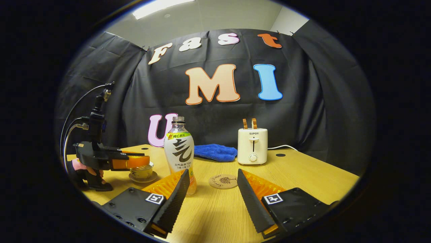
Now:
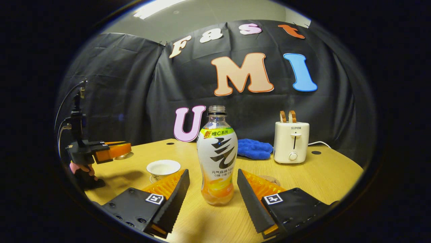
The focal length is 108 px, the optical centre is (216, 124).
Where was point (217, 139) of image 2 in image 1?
[177, 140]
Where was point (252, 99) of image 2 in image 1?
[219, 108]
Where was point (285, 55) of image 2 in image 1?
[255, 66]
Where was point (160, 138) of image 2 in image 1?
[135, 144]
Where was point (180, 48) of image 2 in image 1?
[160, 55]
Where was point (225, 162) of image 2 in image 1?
[183, 157]
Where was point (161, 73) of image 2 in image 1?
[138, 79]
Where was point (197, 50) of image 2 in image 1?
[174, 59]
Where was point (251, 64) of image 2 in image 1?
[221, 76]
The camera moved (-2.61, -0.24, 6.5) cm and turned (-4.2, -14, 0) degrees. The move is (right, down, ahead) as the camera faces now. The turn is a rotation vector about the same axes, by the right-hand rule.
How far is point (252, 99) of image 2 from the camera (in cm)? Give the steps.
Match in image 1: (219, 108)
Lens distortion: too large to triangulate
Estimated depth ≈ 61.5 cm
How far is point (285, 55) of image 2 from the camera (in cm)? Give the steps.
Match in image 1: (255, 66)
Lens distortion: too large to triangulate
Estimated depth ≈ 45.9 cm
